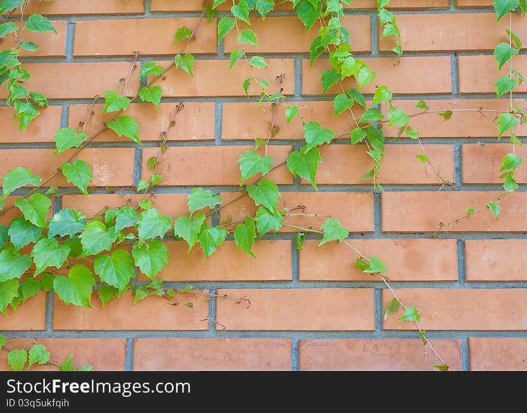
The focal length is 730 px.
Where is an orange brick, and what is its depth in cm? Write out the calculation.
Pixel: (376, 355)
Opposite edges: (299, 355), (460, 355)
Size in the image = 460 - 299 = 161 px
True size ≈ 24.5 cm
Distance = focal length · true size / size in the image = 730 · 24.5 / 161 = 111.1 cm
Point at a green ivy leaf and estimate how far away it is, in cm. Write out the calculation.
Pixel: (305, 165)
Opposite edges: (296, 150), (317, 189)
Size in the image = √((317 - 296)² + (189 - 150)²) = 44 px
True size ≈ 6.8 cm
Distance = focal length · true size / size in the image = 730 · 6.8 / 44 = 112.8 cm
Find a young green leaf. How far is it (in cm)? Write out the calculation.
Pixel: (75, 286)
Opposite edges: (59, 298), (93, 274)
Size in the image = √((93 - 59)² + (298 - 274)²) = 42 px
True size ≈ 6.3 cm
Distance = focal length · true size / size in the image = 730 · 6.3 / 42 = 109.5 cm
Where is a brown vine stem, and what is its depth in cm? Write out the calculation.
Pixel: (385, 283)
Opposite edges: (285, 223), (445, 364)
Size in the image = √((445 - 285)² + (364 - 223)²) = 213 px
True size ≈ 32.6 cm
Distance = focal length · true size / size in the image = 730 · 32.6 / 213 = 111.7 cm
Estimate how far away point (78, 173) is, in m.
1.14
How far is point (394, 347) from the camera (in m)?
1.12
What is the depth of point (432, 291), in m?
1.13
